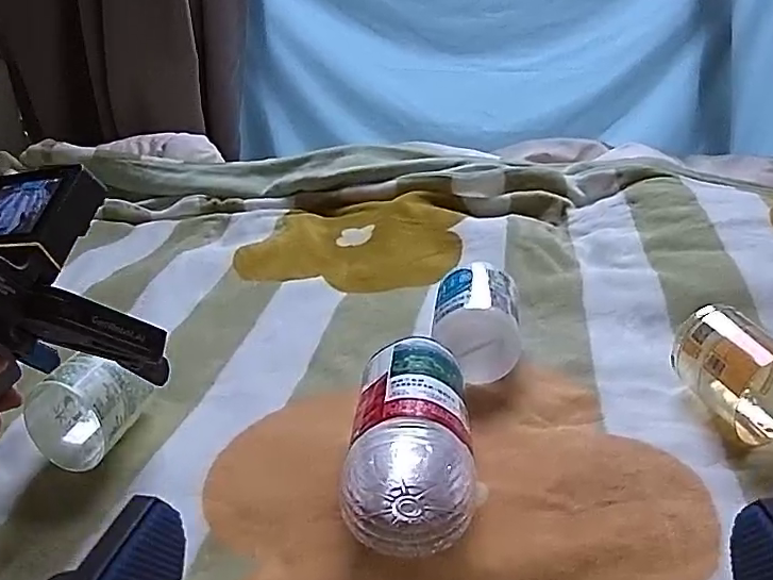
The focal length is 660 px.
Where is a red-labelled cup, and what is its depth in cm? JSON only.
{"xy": [408, 454], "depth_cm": 29.0}
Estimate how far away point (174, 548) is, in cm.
10.7
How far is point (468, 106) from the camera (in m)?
1.194
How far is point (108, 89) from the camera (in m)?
1.011
